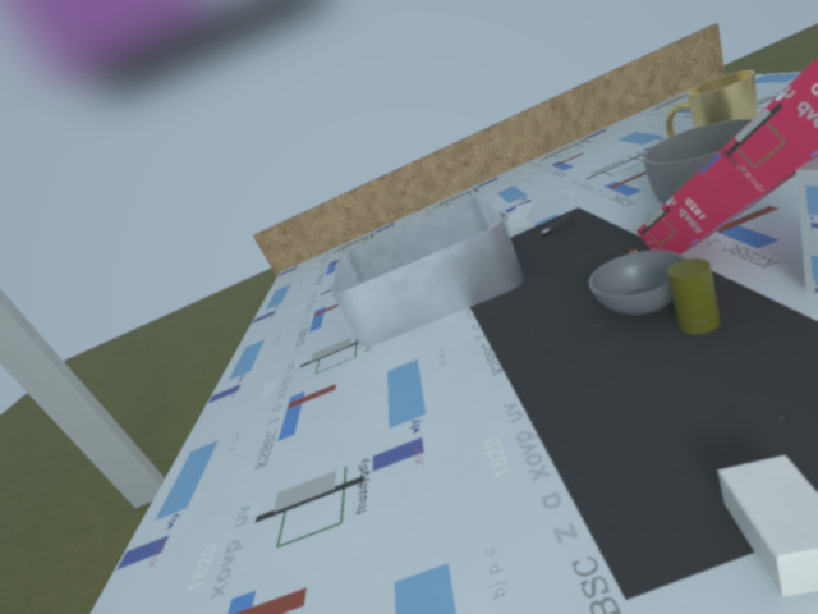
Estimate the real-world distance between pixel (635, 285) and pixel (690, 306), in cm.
9.2
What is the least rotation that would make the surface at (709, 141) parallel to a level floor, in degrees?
87
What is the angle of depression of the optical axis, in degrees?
23
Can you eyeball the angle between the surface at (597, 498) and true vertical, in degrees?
90
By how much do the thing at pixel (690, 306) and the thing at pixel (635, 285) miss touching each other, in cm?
0.4
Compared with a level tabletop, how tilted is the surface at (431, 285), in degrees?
90
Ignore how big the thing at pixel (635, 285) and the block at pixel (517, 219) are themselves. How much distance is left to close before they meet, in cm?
26.6
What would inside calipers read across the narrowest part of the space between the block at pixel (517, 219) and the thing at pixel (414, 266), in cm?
4.8
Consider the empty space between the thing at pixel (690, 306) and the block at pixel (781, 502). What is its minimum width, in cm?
14.8
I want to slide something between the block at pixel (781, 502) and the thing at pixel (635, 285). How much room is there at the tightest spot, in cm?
17.4
